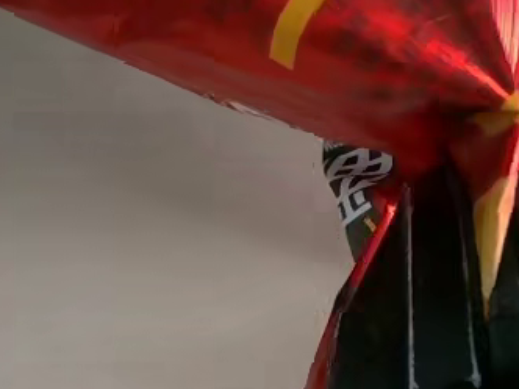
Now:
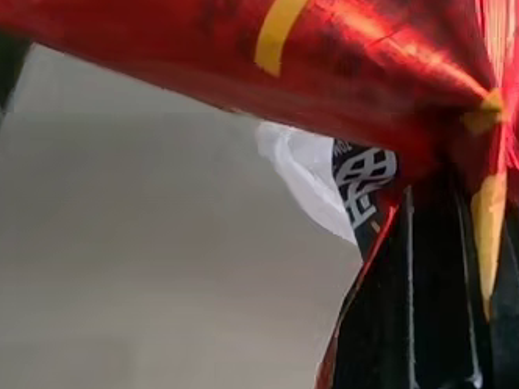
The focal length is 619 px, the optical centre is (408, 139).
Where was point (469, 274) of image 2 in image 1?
on the gripper
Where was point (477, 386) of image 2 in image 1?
on the gripper
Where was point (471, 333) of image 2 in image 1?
on the gripper
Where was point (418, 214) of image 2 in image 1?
on the gripper
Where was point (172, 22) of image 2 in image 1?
on the gripper
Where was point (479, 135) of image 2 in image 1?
on the gripper
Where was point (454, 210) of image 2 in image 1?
on the gripper
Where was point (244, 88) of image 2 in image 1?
on the gripper
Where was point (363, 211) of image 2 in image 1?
on the gripper
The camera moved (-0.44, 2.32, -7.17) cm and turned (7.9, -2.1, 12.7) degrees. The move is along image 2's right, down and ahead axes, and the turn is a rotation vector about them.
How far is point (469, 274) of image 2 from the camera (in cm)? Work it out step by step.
Match in image 1: it moves with the camera, so can't triangulate
Depth by eye ≈ 6.6 cm
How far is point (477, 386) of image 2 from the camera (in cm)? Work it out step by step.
Match in image 1: it moves with the camera, so can't triangulate
Depth by eye ≈ 5.7 cm
